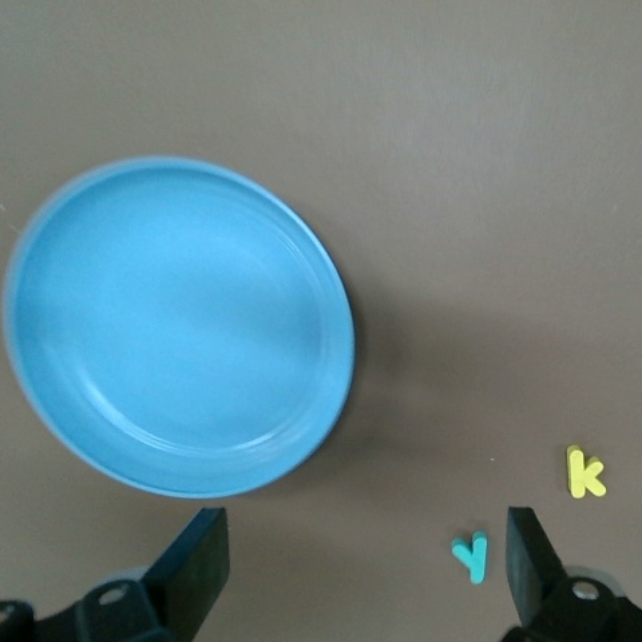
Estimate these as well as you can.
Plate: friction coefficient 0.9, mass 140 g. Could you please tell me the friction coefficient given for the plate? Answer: It is 0.9.
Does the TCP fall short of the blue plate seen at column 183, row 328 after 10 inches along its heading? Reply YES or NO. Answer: NO
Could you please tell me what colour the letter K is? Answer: The letter K is yellow.
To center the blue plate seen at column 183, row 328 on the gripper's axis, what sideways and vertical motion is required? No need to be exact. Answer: Left: 5 inches, up: 2 inches
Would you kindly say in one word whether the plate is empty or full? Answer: Empty
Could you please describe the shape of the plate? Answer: The plate is round.
